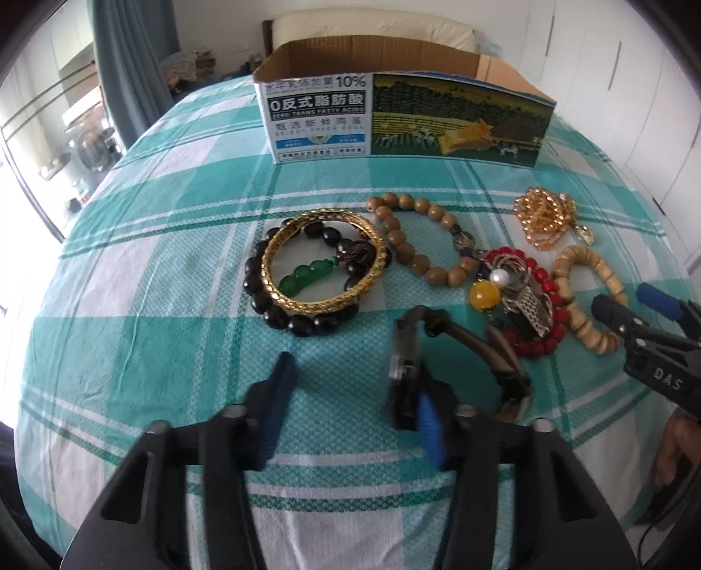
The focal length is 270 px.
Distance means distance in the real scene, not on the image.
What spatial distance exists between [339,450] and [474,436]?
2.51 inches

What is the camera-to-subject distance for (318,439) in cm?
10.7

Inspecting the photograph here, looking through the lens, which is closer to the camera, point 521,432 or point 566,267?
point 521,432

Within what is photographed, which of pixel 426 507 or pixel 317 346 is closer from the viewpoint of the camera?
pixel 426 507

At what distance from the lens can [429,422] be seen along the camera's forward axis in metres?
0.080

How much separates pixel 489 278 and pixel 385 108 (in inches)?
6.03

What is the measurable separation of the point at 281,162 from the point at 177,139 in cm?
21.9

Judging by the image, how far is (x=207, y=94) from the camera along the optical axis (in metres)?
0.425

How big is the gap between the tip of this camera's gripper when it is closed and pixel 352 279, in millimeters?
42

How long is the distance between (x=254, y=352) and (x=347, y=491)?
0.266 ft

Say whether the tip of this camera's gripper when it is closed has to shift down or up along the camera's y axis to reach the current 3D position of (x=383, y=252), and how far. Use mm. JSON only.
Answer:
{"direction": "up", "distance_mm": 54}

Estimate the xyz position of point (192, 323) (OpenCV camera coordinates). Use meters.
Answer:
(-0.090, 0.019, 0.138)

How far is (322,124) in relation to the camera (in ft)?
0.627

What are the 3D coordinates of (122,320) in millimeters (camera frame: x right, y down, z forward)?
(-155, 21, 138)

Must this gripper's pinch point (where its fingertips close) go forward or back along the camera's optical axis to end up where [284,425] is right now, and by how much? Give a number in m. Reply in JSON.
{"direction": "back", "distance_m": 0.021}

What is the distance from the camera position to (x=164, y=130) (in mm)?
324

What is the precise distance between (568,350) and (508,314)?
0.186 ft

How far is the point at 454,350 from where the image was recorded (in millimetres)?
127

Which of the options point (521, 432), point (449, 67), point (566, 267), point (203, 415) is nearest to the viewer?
point (521, 432)

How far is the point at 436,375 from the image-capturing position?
4.78 inches

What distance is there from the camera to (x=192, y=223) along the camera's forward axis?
0.183m

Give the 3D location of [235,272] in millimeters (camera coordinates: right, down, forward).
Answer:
(-69, -11, 157)

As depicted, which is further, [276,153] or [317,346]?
[276,153]

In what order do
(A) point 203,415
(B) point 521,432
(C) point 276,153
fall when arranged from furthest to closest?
(C) point 276,153
(A) point 203,415
(B) point 521,432

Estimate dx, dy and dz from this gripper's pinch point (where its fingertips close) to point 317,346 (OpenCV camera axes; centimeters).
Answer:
(-1.5, -0.7, 0.0)

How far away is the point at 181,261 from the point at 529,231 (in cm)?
25.3

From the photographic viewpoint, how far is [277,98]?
16.6 cm
